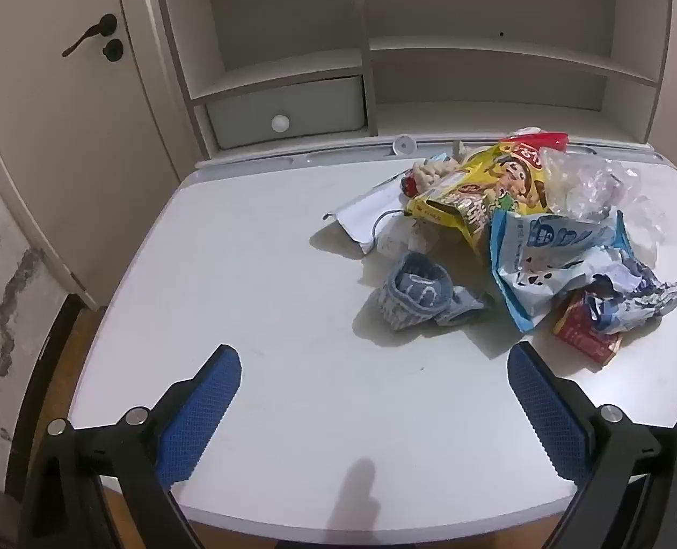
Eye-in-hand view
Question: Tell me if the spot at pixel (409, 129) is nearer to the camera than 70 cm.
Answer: Yes.

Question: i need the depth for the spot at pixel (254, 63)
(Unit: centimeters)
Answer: 47.2 cm.

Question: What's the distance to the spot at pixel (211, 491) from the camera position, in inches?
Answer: 6.5 in.

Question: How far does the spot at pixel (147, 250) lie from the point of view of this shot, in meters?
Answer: 0.334 m.

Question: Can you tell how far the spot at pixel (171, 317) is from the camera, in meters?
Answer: 0.265 m.

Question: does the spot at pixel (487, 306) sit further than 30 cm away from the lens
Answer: No.

